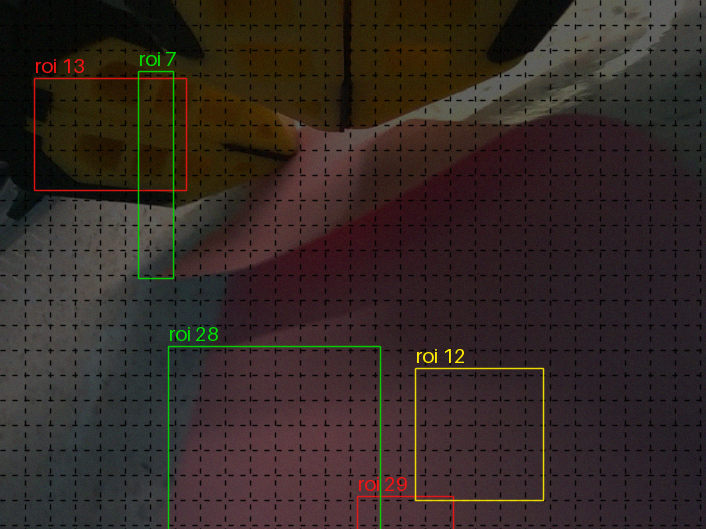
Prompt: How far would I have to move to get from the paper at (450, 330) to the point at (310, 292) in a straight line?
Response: The distance from the paper at (450, 330) to the point at (310, 292) is 3.7 centimetres.

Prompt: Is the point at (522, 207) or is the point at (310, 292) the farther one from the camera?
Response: Comparing the point at (310, 292) and the point at (522, 207), the more distant object is the point at (310, 292).

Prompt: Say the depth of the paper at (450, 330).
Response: The distance from the camera to the paper at (450, 330) is 7.2 centimetres.

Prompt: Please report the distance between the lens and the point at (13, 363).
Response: The photo places the point at (13, 363) at a depth of 21.0 centimetres.

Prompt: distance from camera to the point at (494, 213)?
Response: Along the camera's viewing axis, the point at (494, 213) is 7.8 centimetres out.

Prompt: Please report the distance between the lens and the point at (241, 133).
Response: The estimated depth of the point at (241, 133) from the camera is 11.6 centimetres.

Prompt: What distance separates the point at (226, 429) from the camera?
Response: Measured from the camera, the point at (226, 429) is 9.4 centimetres away.

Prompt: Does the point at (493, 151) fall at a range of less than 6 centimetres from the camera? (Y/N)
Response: N.

